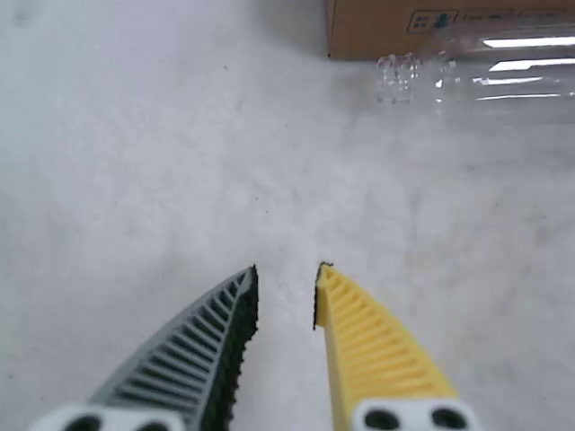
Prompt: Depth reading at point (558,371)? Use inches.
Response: ~5.9in

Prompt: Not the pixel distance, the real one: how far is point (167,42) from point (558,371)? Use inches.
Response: ~9.0in

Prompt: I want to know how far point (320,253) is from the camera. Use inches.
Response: ~6.6in

